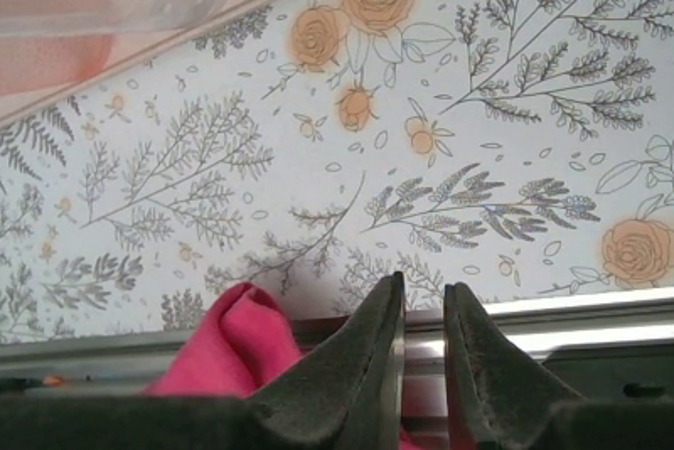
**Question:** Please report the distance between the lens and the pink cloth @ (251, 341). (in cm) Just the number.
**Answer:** 31.5

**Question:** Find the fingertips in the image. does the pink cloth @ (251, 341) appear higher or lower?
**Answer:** Lower.

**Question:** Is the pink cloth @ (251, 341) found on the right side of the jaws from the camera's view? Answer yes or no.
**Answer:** No.

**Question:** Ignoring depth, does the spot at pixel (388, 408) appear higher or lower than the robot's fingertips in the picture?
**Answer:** Lower.

